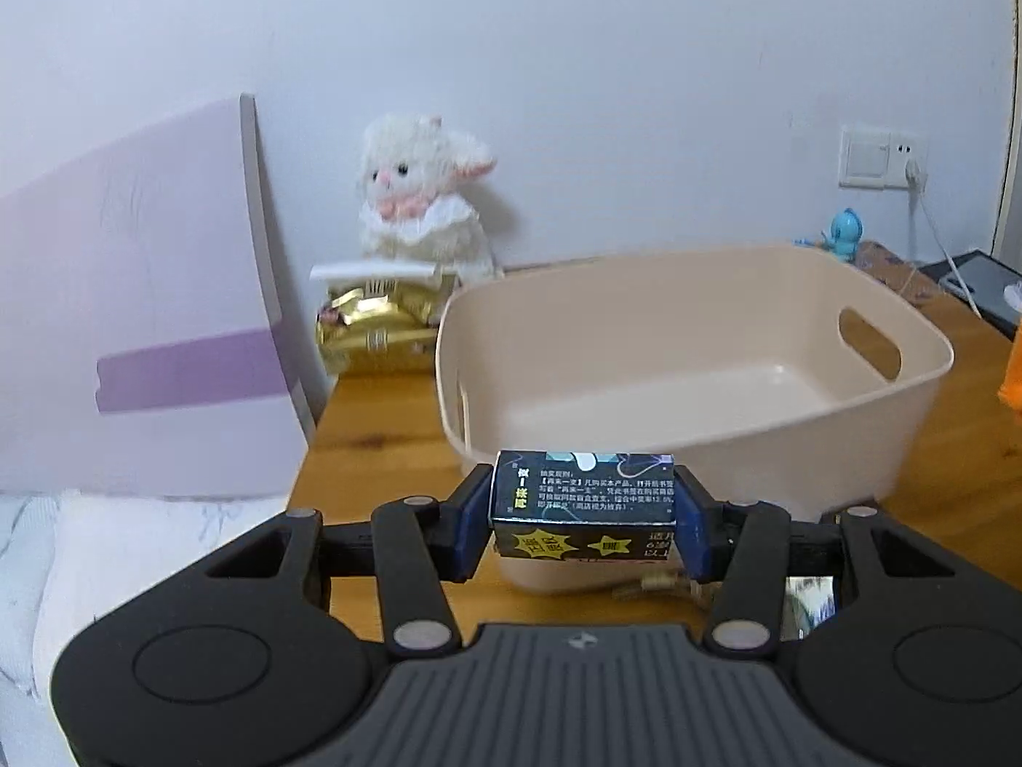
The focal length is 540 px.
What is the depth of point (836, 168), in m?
0.700
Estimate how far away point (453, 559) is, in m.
0.101
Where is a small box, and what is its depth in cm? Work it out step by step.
Location: (586, 503)
Edges: (582, 562), (584, 453)
Apparent size = sqrt((584 - 582)^2 + (562 - 453)^2) = 109 px
Actual size: about 2.9 cm
Depth = focal length * actual size / apparent size = 540 * 2.9 / 109 = 14.4 cm
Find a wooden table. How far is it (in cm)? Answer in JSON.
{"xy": [1019, 498], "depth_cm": 30.1}
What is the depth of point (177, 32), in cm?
46.5
